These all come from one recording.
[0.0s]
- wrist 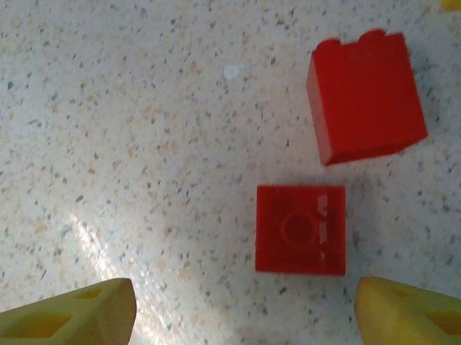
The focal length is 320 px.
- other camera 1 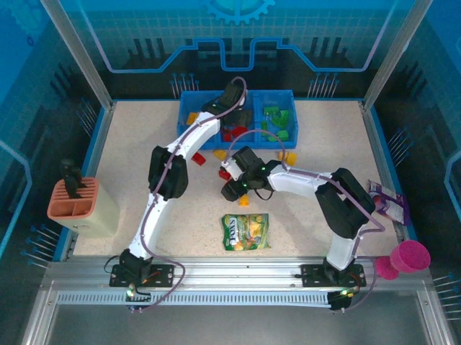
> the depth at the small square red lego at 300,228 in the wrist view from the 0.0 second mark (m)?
0.115 metres
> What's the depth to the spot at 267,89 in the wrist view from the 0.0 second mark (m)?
0.145 metres
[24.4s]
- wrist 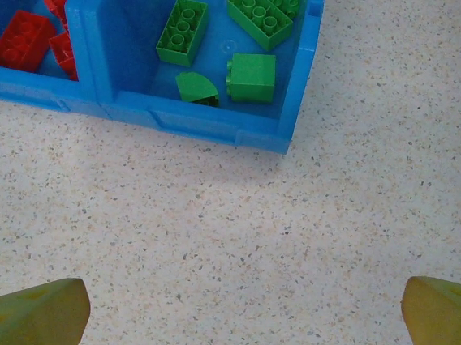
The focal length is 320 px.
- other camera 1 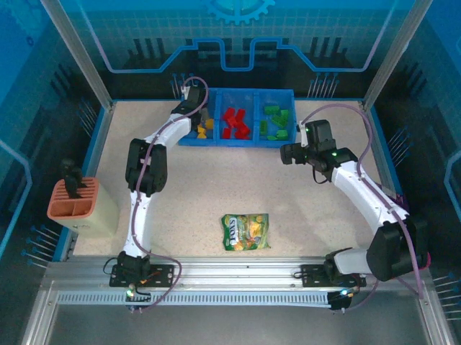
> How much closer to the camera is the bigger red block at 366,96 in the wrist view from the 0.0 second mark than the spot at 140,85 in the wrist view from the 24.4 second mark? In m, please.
0.172 metres
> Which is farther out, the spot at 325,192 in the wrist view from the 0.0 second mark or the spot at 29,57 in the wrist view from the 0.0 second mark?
the spot at 29,57 in the wrist view from the 0.0 second mark
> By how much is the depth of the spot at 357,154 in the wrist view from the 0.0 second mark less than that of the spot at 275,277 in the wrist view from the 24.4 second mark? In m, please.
0.141 metres
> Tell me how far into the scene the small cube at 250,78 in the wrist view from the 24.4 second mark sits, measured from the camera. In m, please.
0.274 metres
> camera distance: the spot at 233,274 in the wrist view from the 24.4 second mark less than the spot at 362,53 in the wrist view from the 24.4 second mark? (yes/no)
yes
